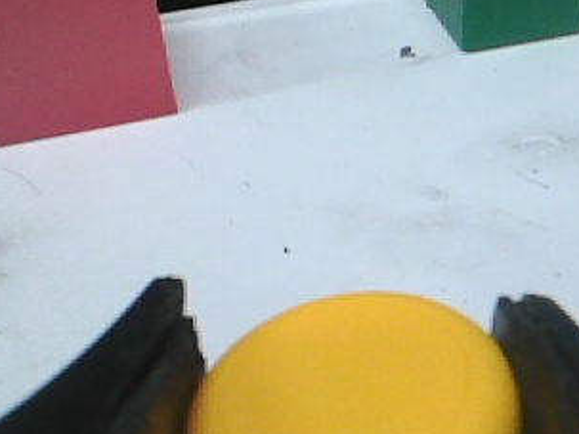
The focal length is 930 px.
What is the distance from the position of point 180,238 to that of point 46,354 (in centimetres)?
4.8

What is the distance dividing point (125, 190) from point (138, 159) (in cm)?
1.5

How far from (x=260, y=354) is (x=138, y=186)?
0.598 ft

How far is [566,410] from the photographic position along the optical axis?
0.089m

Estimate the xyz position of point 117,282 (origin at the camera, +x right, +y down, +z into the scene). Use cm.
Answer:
(-4.5, 1.7, 25.1)

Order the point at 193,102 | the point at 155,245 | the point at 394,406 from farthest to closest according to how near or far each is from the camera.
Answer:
the point at 193,102 > the point at 155,245 > the point at 394,406

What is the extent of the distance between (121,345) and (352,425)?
25 mm

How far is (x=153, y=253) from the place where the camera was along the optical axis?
259mm

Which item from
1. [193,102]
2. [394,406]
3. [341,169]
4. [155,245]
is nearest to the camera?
[394,406]

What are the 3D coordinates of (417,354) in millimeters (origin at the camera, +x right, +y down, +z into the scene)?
(14, 15, 103)

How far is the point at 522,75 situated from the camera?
313mm

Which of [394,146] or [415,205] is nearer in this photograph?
[415,205]

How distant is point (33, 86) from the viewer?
0.290 metres

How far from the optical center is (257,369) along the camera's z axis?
0.104 metres

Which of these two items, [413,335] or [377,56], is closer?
[413,335]

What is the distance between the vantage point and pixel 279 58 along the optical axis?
331mm

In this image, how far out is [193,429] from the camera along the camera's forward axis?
101mm

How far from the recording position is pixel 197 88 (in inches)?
12.56

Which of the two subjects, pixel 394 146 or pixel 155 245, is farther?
pixel 394 146

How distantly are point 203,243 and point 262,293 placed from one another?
0.087 ft

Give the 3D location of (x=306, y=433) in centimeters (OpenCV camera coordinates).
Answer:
(0.2, 2.1, 9.5)

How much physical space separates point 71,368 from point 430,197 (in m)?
0.183

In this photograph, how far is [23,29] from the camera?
0.277 meters
